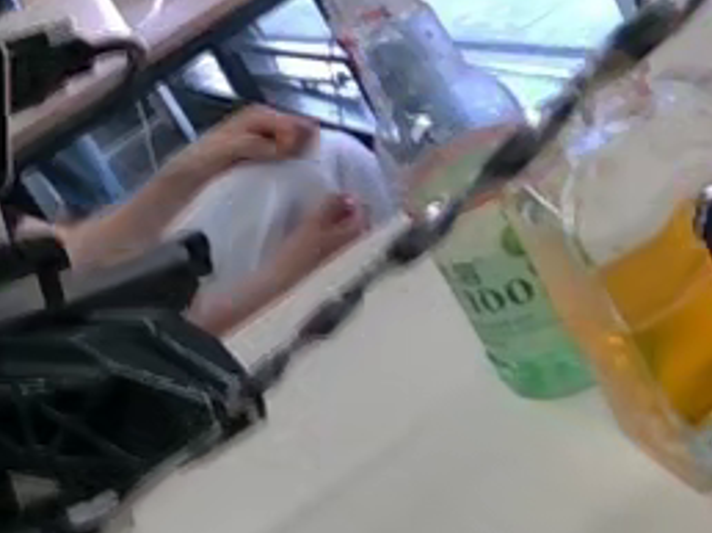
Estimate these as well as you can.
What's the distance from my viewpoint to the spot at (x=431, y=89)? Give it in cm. 44.6
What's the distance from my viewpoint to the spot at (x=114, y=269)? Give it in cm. 25.4
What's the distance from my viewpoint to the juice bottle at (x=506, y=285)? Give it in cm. 46.1
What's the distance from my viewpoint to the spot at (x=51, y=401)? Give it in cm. 18.7
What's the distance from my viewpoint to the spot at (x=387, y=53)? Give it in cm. 44.2
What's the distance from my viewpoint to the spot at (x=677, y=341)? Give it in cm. 38.5
